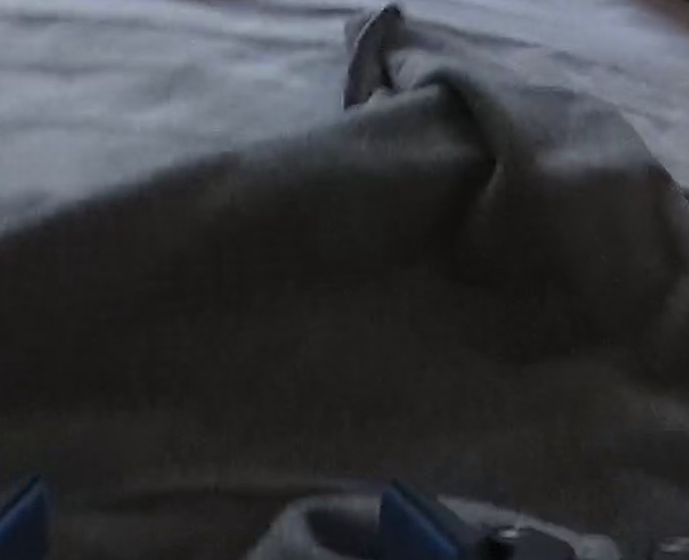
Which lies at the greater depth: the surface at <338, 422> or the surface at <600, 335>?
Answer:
The surface at <600, 335>
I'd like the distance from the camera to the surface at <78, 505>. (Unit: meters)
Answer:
0.179 metres
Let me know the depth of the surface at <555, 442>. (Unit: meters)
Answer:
0.228 metres
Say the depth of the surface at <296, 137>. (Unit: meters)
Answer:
0.240 metres
